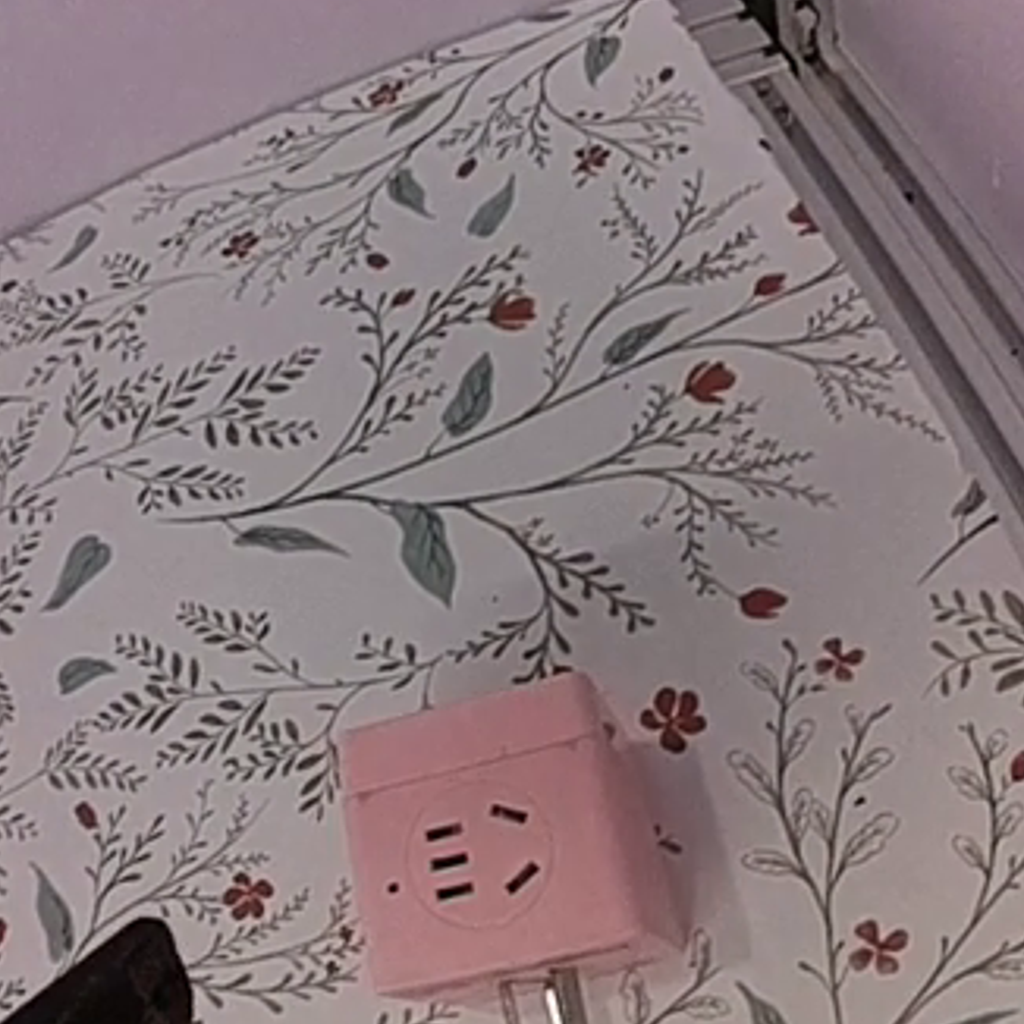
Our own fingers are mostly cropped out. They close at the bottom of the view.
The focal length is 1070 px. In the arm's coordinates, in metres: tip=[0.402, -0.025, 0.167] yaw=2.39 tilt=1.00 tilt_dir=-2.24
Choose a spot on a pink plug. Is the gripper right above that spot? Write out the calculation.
Pink plug: at (507, 862)
Spot straight below the gripper: (731, 1014)
Error right in the image ≈ -0.041 m
Error up in the image ≈ 0.030 m
Image right, in the arm's axes = (cos(yaw), sin(yaw)) = (cos(2.39), sin(2.39)) = (-0.731, 0.683)
Image up, in the arm's axes = (-sin(yaw), cos(yaw)) = (-0.683, -0.731)
Move = error right * image right + error up * image up = -0.041 * (-0.731, 0.683) + 0.030 * (-0.683, -0.731) = (0.009, -0.050) m
Target = tip + move = (0.402, -0.025) + (0.009, -0.050) = (0.411, -0.075) m
Length of the move = sqrt(0.009^2 + (-0.050)^2) = 0.051 m
Lined up (within 0.02 m)? 0.051 >= 0.02, so no
